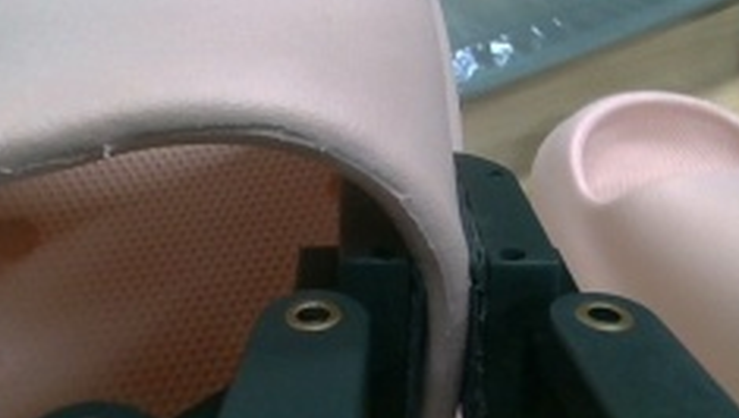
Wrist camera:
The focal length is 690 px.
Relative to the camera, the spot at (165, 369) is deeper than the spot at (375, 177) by 5.1 cm.
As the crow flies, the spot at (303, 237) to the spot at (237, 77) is 6.0 cm.
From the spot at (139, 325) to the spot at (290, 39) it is 7.2 cm.
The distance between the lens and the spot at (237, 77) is 8.3 cm.
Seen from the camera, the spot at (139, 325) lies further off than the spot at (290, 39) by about 4.3 cm.
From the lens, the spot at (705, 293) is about 17.9 cm away.
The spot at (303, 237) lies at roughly 13.8 cm from the camera.
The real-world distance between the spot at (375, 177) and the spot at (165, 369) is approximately 7.3 cm.
